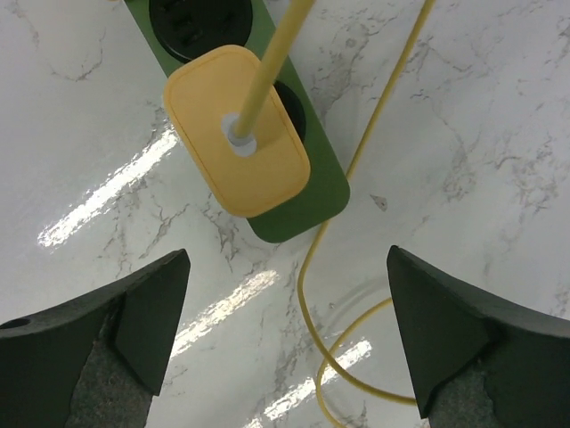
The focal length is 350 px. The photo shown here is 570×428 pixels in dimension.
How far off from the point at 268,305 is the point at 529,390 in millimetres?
139

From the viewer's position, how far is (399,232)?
0.186 meters

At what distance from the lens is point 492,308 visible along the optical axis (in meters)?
0.085

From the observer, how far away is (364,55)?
16.4 cm

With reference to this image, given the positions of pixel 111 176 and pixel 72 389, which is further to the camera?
pixel 111 176

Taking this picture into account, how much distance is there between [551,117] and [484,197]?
0.052m

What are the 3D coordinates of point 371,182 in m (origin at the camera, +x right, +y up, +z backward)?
(0.042, 0.017, -0.179)

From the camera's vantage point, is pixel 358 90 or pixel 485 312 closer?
pixel 485 312

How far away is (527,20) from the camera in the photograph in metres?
0.167

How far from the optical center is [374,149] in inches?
6.88

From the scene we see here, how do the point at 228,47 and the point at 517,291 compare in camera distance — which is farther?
the point at 517,291

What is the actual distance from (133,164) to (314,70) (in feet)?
0.317

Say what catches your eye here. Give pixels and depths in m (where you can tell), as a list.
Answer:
- yellow plug [237,134]
- green socket strip [316,192]: 0.145 m

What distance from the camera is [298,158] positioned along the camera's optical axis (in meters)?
0.094

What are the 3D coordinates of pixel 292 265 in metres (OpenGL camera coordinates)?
(0.001, -0.026, -0.185)

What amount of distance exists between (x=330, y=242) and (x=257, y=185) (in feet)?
0.317

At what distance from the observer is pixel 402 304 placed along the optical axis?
13.1cm

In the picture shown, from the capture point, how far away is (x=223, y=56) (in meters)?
0.087
